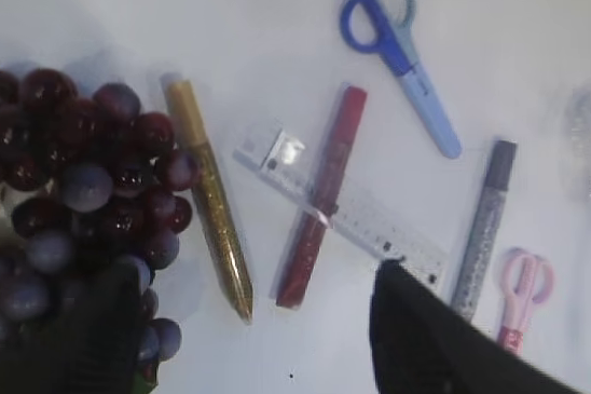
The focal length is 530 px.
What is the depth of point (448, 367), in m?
0.080
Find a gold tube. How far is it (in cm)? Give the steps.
Pixel: (209, 193)
Endpoints: (176, 81), (246, 322)
Apparent size = sqrt((246 - 176)**2 + (322 - 81)**2) = 251 px
Actual size ~ 12.8 cm
Distance from the camera = focal length * actual size / apparent size = 530 * 12.8 / 251 = 27.0 cm
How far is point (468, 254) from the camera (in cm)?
35.3
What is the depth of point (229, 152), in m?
0.278
